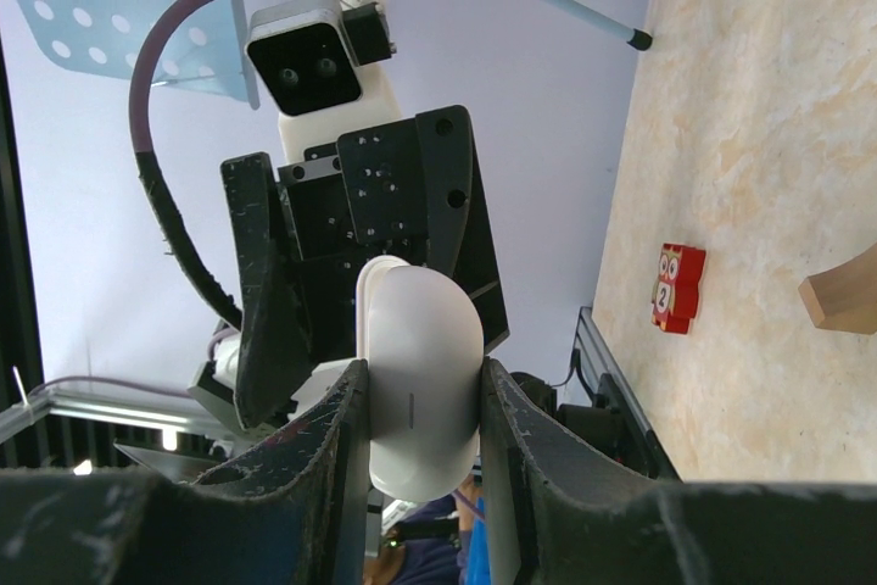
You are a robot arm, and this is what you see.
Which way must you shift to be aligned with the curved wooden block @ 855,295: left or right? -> right
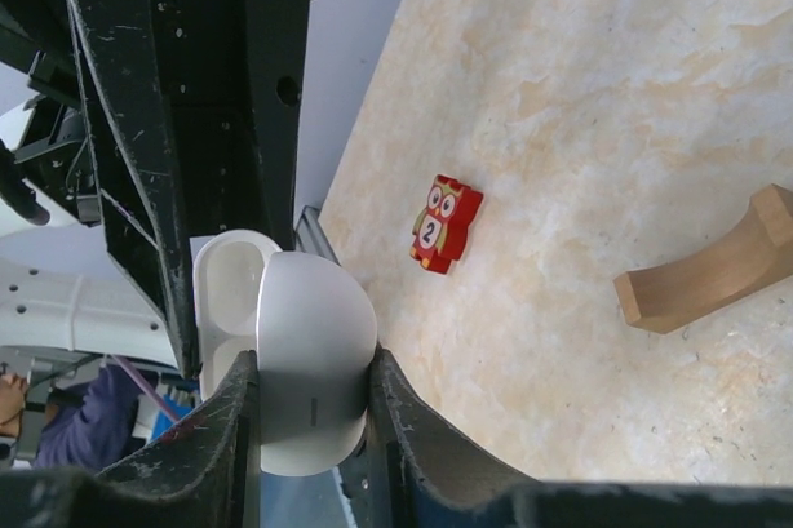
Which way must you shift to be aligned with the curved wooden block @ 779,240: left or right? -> right
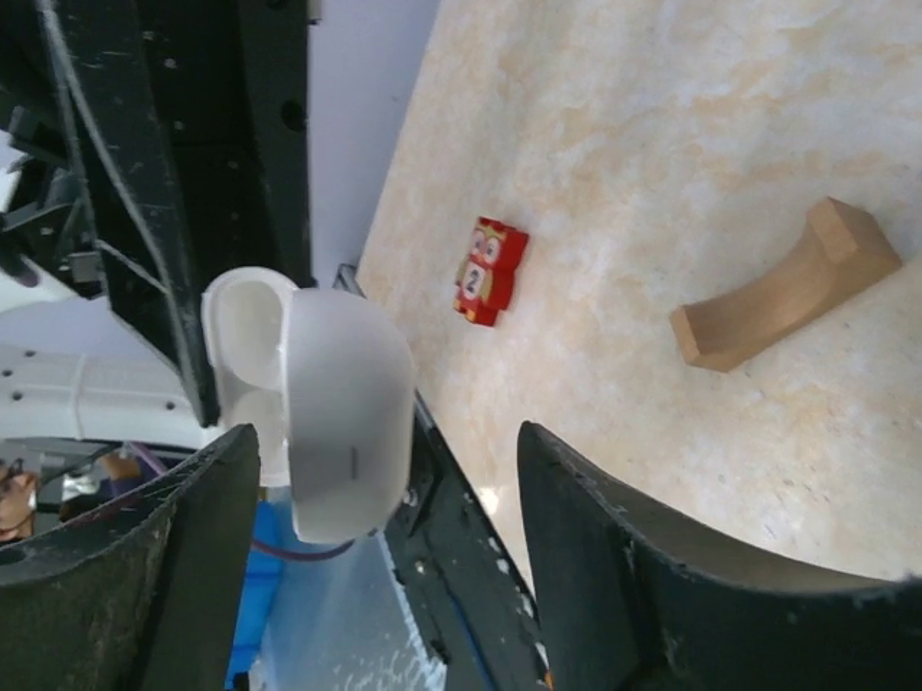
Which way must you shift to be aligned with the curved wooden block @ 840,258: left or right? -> right
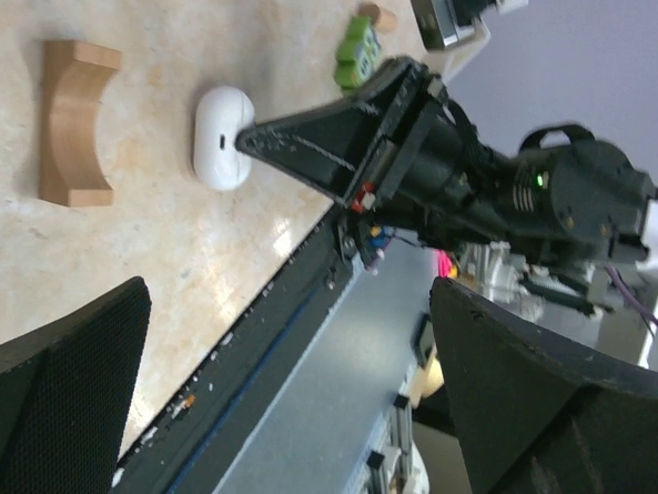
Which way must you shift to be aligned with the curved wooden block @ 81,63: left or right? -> left
